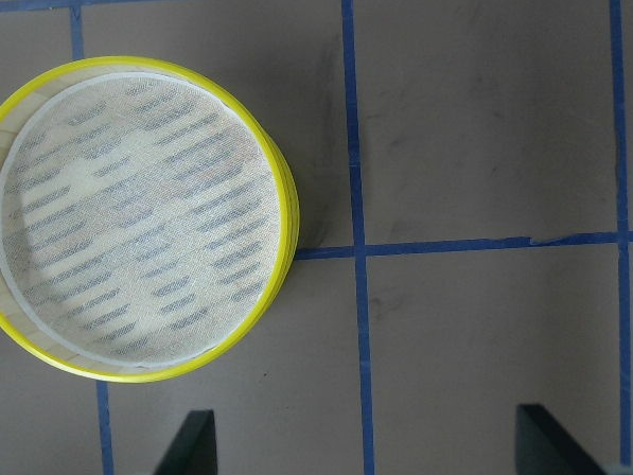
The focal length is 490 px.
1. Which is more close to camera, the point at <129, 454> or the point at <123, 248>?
the point at <123, 248>
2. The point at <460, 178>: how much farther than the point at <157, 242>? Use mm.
77 mm
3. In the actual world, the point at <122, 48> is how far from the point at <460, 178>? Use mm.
323 mm
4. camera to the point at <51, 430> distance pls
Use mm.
466 mm
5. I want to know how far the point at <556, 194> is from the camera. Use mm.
434 mm
